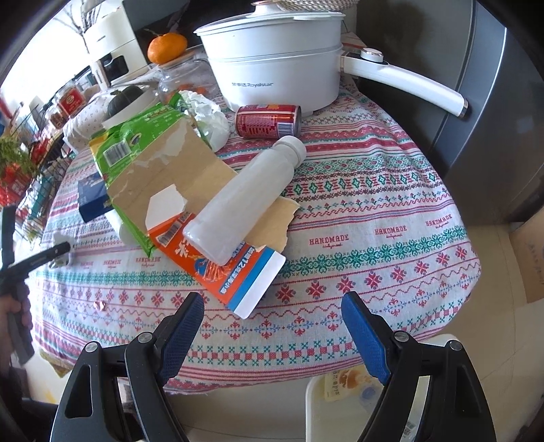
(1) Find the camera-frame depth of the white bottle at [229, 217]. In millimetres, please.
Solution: About 178 mm.
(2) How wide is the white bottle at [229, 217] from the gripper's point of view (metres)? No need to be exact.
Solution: Around 0.04 m, I'd say.
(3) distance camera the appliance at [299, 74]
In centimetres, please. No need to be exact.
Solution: It's 21 cm away.
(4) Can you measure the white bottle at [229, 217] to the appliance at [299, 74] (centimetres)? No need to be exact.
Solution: My estimate is 22 cm.
